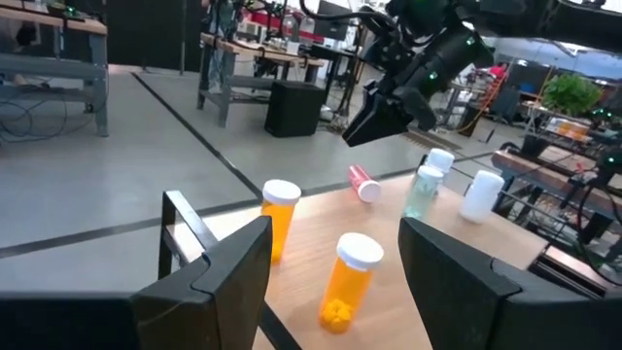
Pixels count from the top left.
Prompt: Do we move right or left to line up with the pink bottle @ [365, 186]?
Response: right

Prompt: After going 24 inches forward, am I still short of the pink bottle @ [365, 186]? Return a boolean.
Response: false

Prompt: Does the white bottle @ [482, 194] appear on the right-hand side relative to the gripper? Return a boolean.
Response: true

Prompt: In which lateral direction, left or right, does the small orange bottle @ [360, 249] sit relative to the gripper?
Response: right

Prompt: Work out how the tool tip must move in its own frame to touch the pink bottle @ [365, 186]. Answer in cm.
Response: right by 5.4 centimetres, down by 8.8 centimetres, forward by 26.7 centimetres

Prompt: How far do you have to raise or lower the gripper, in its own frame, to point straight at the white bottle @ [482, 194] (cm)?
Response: down by 9.6 centimetres

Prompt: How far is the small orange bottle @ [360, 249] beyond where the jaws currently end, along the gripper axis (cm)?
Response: 6.0 centimetres

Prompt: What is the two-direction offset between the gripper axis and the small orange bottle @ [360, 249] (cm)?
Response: right by 1.7 centimetres, down by 4.5 centimetres

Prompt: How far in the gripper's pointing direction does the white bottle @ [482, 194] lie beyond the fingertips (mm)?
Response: 259 millimetres

